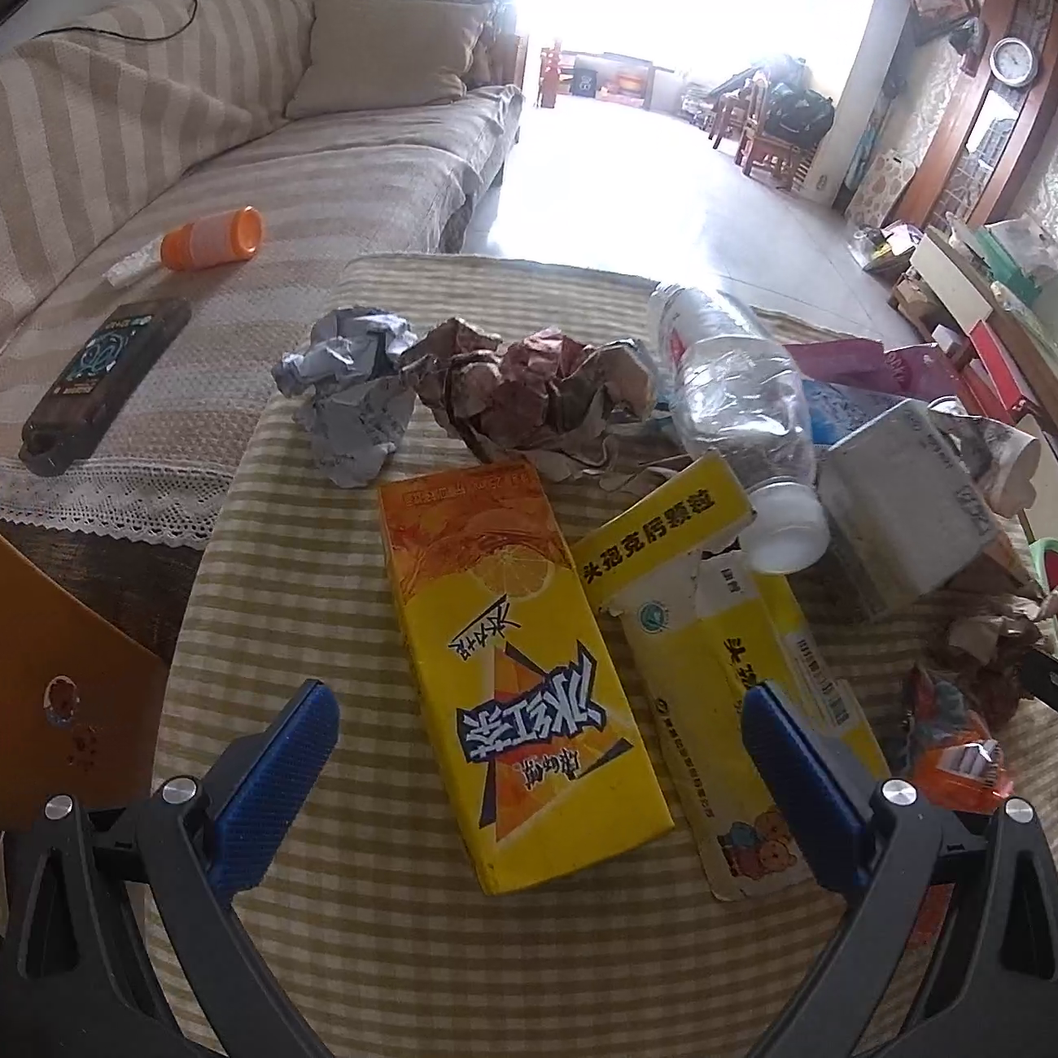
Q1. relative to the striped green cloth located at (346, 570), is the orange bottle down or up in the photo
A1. Up.

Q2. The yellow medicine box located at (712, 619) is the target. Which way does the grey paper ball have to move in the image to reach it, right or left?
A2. Right.

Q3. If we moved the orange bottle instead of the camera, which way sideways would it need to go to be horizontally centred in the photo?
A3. Right.

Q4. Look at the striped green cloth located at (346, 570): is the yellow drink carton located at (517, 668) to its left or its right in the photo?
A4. Right.

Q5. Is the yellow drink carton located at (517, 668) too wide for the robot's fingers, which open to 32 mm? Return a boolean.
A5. True

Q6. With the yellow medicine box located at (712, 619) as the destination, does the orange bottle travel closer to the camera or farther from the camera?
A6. Closer.

